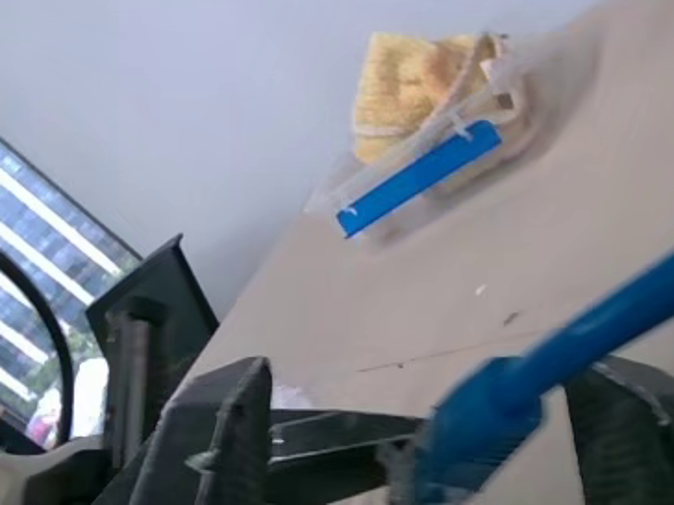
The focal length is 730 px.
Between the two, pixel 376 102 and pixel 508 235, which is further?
pixel 376 102

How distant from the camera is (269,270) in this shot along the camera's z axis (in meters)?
0.763

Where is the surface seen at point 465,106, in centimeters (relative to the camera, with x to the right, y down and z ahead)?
(8.7, -9.8, 49.7)

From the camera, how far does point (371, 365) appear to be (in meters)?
0.450

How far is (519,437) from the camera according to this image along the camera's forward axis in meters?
0.079

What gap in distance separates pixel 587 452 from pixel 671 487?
24 millimetres

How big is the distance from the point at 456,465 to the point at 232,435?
2.8cm

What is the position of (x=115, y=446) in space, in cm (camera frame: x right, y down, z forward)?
(-5.6, 4.9, 18.1)

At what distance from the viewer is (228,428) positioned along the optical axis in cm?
7.6

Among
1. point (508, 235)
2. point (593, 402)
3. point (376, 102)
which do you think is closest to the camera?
point (593, 402)

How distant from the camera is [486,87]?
48.4 centimetres

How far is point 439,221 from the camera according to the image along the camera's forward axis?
534mm

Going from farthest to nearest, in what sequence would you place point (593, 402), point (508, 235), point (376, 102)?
point (376, 102) → point (508, 235) → point (593, 402)

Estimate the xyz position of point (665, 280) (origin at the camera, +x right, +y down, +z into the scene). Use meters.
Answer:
(0.029, 0.002, 0.064)

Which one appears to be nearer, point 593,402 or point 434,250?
point 593,402

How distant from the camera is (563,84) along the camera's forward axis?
537mm

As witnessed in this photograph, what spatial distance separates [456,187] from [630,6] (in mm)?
187

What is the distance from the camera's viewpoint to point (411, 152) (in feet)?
1.759

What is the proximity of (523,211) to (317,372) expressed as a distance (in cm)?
17.5

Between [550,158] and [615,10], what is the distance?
0.561ft

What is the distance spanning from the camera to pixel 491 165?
0.531m
